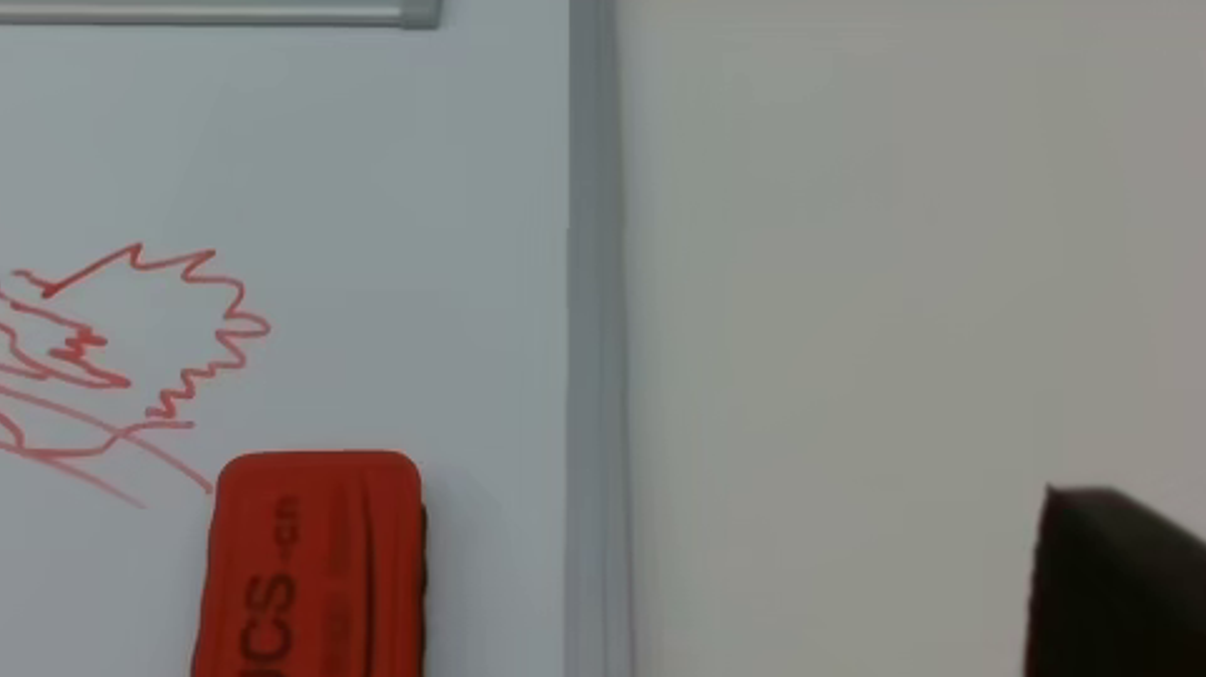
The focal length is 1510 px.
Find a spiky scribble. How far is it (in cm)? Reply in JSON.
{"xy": [99, 352], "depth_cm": 46.5}
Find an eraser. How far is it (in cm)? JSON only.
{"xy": [302, 615], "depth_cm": 37.3}
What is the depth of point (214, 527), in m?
0.393
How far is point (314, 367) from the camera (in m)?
0.456
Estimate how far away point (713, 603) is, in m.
0.398
